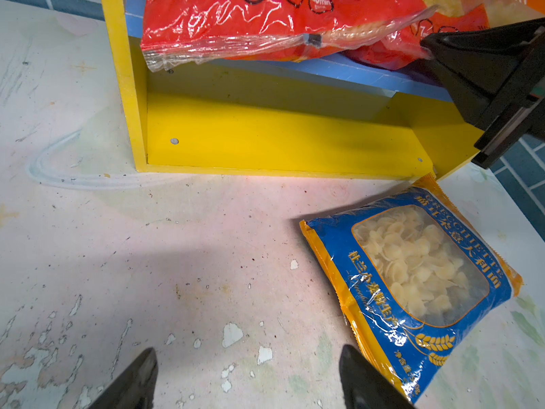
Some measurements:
pixel <306, 308> z-depth - 24.5 cm
the blue-yellow bag at <417, 283> z-depth - 25.5 cm
farther item, pixel <15, 99> vs pixel <91, 375> - Pixel <15, 99>
pixel <74, 272> depth (from camera) - 18.1 cm
